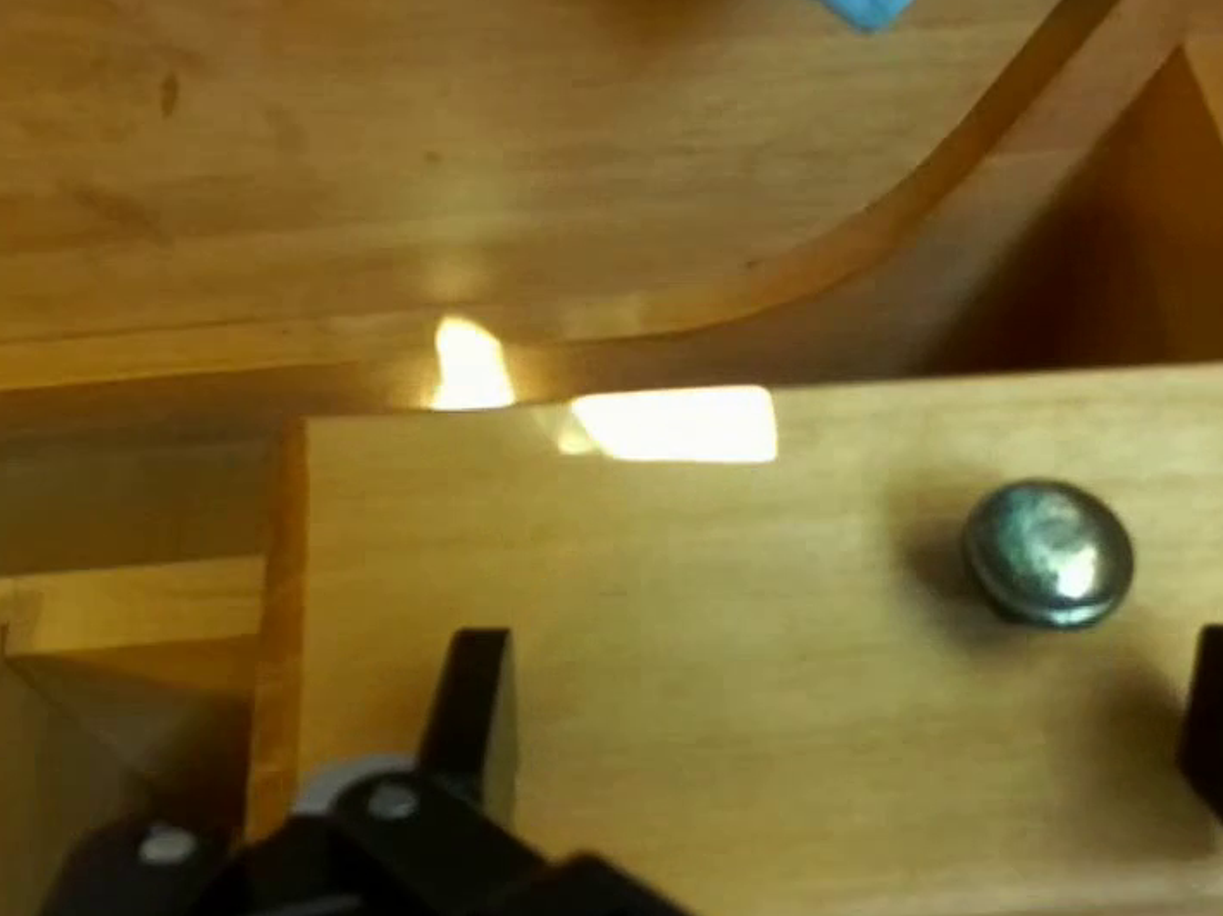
Planning a pinch grasp: is the knob at column 1046, row 553 narrower than the 1cm finger gap?
A: Yes
B: No
B
